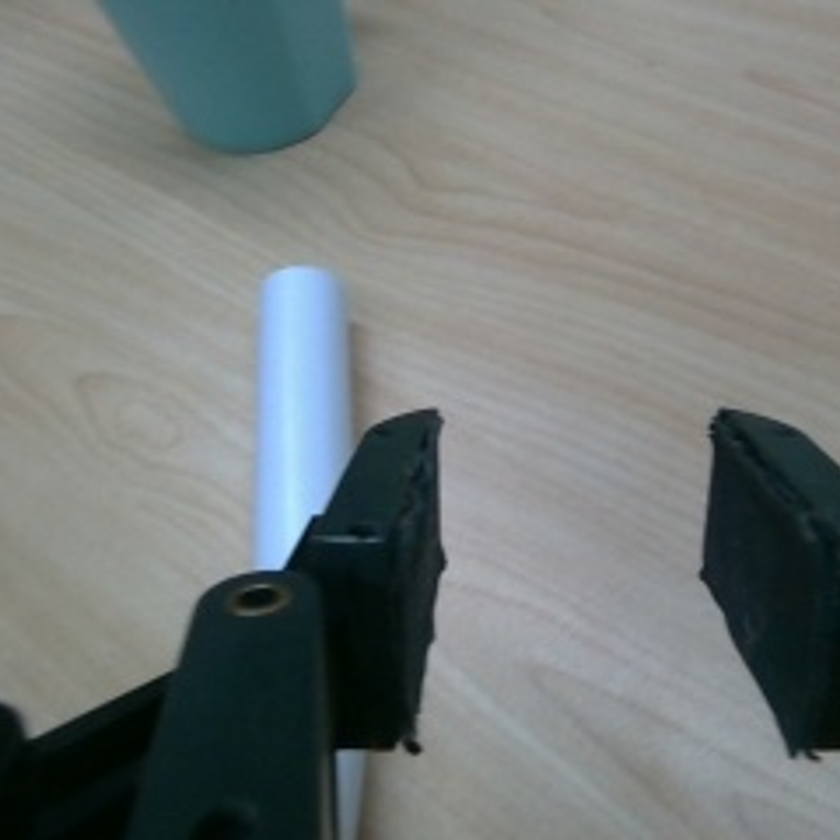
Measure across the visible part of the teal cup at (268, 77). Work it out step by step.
Real size ≈ 7.2 cm
Opposite edges: (152, 77), (355, 77)
Apparent size = 355 - 152 = 203 px
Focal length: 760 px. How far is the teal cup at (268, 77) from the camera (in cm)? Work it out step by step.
Depth = focal length * real size / apparent size = 760 * 7.2 / 203 = 27.0 cm
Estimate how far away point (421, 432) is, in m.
0.097
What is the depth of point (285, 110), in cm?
27.5
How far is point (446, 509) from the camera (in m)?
0.200
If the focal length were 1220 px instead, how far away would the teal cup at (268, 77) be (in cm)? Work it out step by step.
Depth = focal length * real size / apparent size = 1220 * 7.2 / 203 = 43.3 cm
